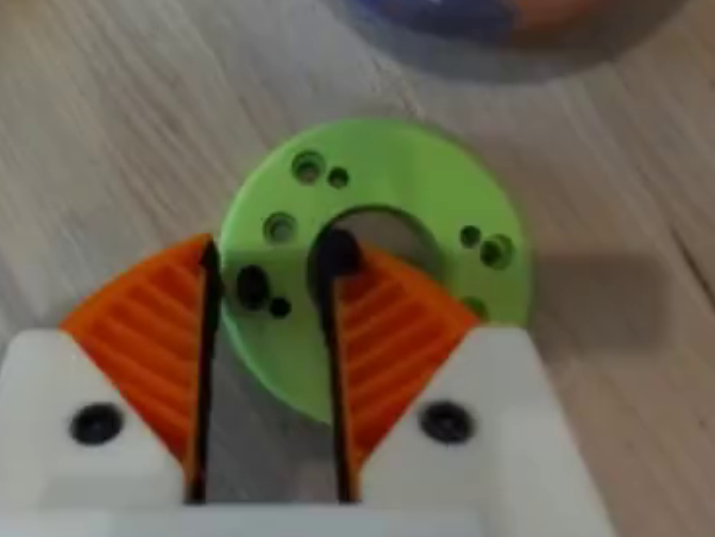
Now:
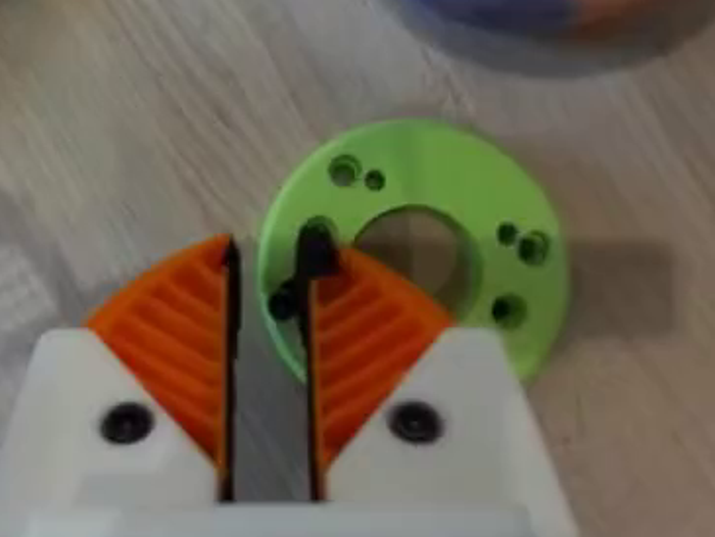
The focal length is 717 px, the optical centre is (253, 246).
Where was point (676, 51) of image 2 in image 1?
[625, 56]
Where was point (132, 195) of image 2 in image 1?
[79, 203]
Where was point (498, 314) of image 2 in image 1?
hidden
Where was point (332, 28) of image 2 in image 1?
[280, 34]
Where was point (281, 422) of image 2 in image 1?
[231, 433]
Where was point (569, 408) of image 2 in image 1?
hidden
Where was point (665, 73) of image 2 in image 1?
[613, 78]
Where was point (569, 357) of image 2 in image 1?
hidden
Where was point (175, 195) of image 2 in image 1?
[122, 203]
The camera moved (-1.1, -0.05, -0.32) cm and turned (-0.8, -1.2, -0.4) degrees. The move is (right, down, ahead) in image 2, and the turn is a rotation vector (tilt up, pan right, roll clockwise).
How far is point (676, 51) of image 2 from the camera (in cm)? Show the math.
Same point in image 1: (625, 56)
Lens distortion: small
Corrected for the turn = (625, 56) rotated by (0.8, 1.2, 0.4) degrees = (647, 46)
Parallax in x = 647 − 676 = -29 px
Pixels from centre = 647 − 253 = 394 px
Depth = (focal length × move right − pixels from centre × move ahead) / parallax = (717 × (-1.1) − 394 × (-0.32)) / (-29) = (-788.7 − (-126.08)) / (-29) = -662.62 / (-29) = 22.8 cm
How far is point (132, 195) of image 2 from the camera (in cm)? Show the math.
Same point in image 1: (79, 203)
Lens distortion: small
Corrected for the turn = (79, 203) rotated by (0.8, 1.2, 0.4) degrees = (95, 192)
Parallax in x = 95 − 132 = -37 px
Pixels from centre = 95 − 253 = -158 px
Depth = (focal length × move right − pixels from centre × move ahead) / parallax = (717 × (-1.1) − (-158) × (-0.32)) / (-37) = (-788.7 − 50.56) / (-37) = -839.26 / (-37) = 22.7 cm
